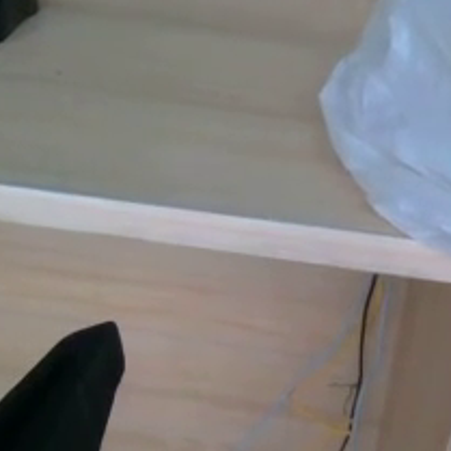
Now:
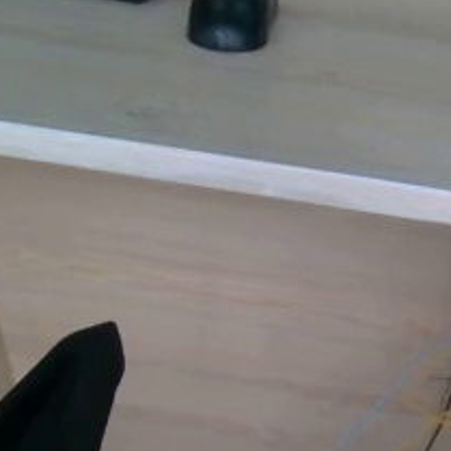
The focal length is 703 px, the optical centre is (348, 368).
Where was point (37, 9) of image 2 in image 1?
out of view
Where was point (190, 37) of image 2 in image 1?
out of view
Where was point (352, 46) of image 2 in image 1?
[94, 42]
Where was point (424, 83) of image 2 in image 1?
[154, 79]
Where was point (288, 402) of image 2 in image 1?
[193, 412]
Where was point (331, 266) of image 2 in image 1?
[216, 272]
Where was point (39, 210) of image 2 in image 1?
out of view
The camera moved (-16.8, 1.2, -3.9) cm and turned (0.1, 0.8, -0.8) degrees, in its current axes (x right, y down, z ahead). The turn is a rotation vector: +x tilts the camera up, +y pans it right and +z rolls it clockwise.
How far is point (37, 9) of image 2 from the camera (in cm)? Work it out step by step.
Match in image 1: out of view, so can't triangulate
Depth: about 45.5 cm
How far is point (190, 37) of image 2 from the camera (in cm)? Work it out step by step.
Match in image 1: out of view, so can't triangulate
Depth: about 46.5 cm
